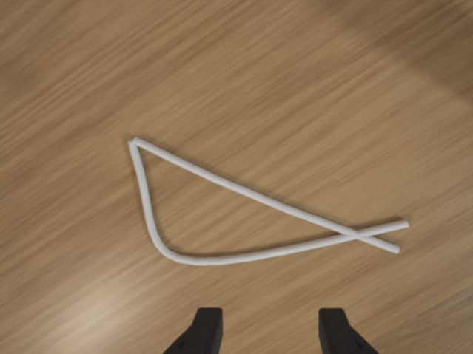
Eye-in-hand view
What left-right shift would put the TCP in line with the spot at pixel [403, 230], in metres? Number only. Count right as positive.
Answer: 0.108
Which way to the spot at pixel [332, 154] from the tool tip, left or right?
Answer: right
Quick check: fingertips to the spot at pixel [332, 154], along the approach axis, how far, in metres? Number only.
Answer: 0.139
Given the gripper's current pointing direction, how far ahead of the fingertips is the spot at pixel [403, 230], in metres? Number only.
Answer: 0.138
